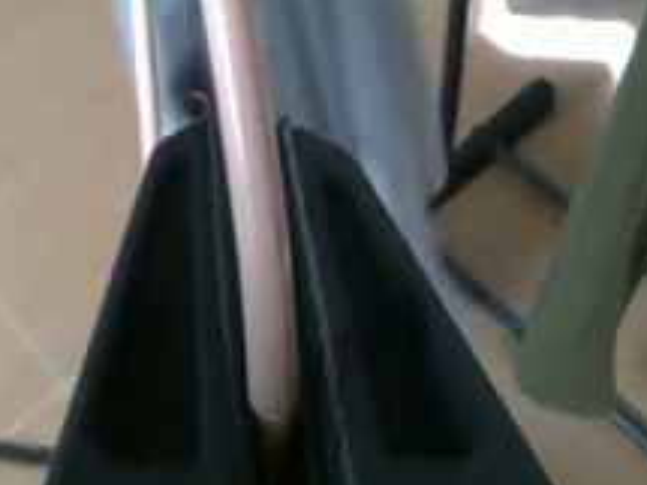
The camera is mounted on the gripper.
How far does the camera sit from pixel x=79, y=293?
roughly 46.2 inches
Could you work out the distance between pixel x=639, y=353 and pixel x=489, y=305?
roughly 6.1 inches
Guess how far pixel x=639, y=353 is from the lens.
roughly 42.2 inches
Less than 92 inches between the lens and pixel x=492, y=224? Return a boolean.
true
Length of the straight line joining pixel x=79, y=293 and pixel x=624, y=423?
roughly 24.4 inches
